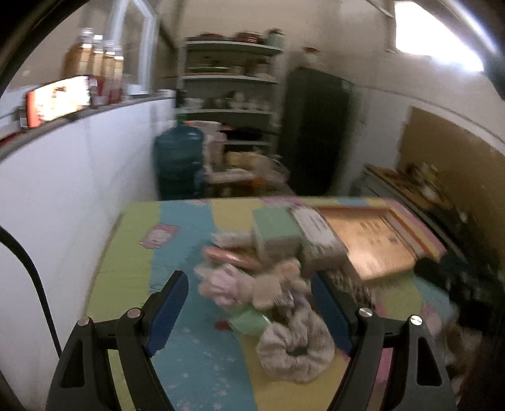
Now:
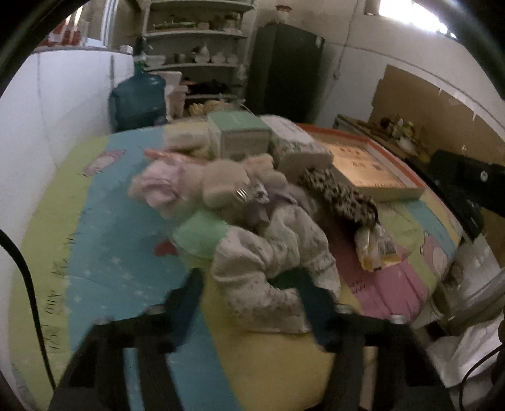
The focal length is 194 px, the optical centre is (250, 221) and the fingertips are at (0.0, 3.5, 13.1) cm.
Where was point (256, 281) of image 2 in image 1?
[280, 354]
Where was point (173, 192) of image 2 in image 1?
[233, 298]
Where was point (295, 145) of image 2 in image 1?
[319, 249]
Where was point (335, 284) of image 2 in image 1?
[329, 354]
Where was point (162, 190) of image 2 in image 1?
[226, 296]
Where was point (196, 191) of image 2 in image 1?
[248, 299]
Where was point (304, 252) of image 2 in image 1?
[311, 337]
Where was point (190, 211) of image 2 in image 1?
[243, 309]
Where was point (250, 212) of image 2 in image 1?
[281, 310]
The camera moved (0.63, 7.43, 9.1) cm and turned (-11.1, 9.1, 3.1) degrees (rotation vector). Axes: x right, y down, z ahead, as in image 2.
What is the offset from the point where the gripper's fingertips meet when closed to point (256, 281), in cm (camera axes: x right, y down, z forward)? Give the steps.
In image 1: (280, 354)
Lens distortion: too large to triangulate
Depth by eye ≈ 12.1 cm
Right of the camera ≈ 0.3 cm
Down from the camera ≈ 3.9 cm
From the fingertips = (right, down, depth) - fingertips = (0.3, 3.9, 12.1) - (0.0, 3.5, 13.1) = (0.3, 0.4, -1.0) cm
Between the fingers? yes
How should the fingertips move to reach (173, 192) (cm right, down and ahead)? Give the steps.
In image 1: (233, 298)
Lens distortion: too large to triangulate
Depth by eye ≈ 14.1 cm
Right of the camera ≈ -6.0 cm
Down from the camera ≈ -2.2 cm
From the fingertips = (right, down, depth) - fingertips = (-6.0, -2.2, 14.1) - (0.0, 3.5, 13.1) = (-6.0, -5.7, 1.0) cm
Between the fingers? no
